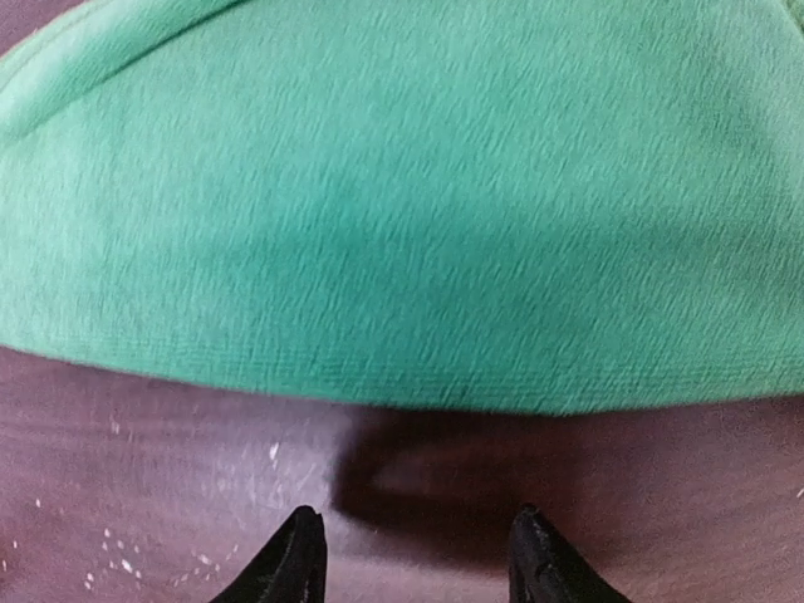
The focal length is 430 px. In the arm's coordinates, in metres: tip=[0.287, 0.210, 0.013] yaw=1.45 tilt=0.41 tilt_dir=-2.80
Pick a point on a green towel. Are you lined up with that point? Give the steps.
Green towel: at (520, 206)
Spot straight below the gripper: (418, 516)
Gap right in the picture ≈ 0.023 m
Gap up in the picture ≈ 0.073 m
Picture right, in the arm's axes = (cos(yaw), sin(yaw)) = (cos(1.45), sin(1.45)) = (0.121, 0.993)
Picture up, in the arm's axes = (-sin(yaw), cos(yaw)) = (-0.993, 0.121)
Move = gap right × picture right + gap up × picture up = 0.023 × (0.121, 0.993) + 0.073 × (-0.993, 0.121) = (-0.070, 0.032) m
Goal = tip + move = (0.287, 0.210) + (-0.070, 0.032) = (0.217, 0.242) m
Length of the move = √((-0.070)² + 0.032²) = 0.077 m
Lined up (within 0.02 m)? 0.077 ≥ 0.02, so no
